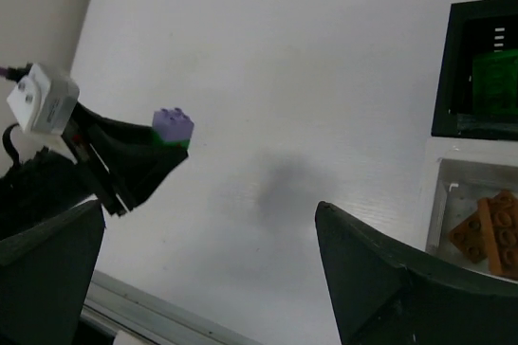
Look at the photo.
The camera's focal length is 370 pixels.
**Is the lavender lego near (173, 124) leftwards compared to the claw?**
Yes

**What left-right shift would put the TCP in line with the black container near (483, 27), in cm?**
20 cm right

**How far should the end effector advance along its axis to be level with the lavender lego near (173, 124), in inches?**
Roughly 8 in

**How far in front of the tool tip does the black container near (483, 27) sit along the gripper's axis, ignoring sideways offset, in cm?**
Roughly 18 cm

